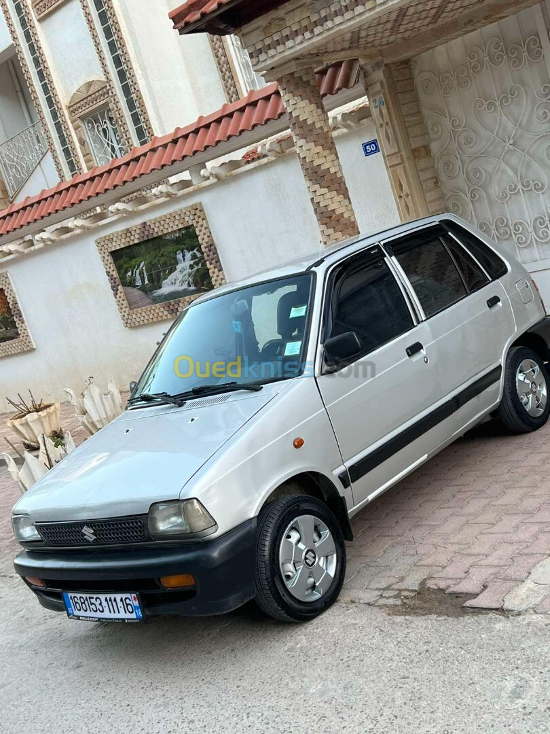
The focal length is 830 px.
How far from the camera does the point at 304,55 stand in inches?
305

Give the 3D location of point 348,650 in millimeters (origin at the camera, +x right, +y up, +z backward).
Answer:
(345, -1327, -3877)

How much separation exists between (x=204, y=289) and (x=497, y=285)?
7.23 meters

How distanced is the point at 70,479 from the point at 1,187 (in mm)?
22354

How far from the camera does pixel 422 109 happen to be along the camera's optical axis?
9.60 meters

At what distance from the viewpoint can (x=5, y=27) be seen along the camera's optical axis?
2130 centimetres

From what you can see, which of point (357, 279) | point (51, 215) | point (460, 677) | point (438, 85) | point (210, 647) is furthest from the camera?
point (51, 215)

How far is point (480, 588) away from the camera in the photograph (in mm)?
4059

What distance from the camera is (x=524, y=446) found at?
5.99 metres

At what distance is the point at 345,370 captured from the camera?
4773mm

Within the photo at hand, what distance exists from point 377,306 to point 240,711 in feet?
8.52

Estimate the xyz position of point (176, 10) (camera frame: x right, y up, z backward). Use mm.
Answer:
(-882, 3180, -7395)

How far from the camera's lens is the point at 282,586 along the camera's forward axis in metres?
4.08

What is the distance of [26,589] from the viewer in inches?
247

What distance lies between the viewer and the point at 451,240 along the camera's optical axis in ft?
19.7

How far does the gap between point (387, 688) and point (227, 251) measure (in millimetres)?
9482

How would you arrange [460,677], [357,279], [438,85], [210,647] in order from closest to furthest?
1. [460,677]
2. [210,647]
3. [357,279]
4. [438,85]

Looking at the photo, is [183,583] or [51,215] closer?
[183,583]

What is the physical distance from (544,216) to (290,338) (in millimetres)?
5340

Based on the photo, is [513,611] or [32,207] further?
[32,207]

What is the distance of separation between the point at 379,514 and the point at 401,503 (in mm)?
187

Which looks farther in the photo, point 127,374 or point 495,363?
point 127,374

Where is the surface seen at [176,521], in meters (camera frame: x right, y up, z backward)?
(-0.47, -0.74, -3.94)
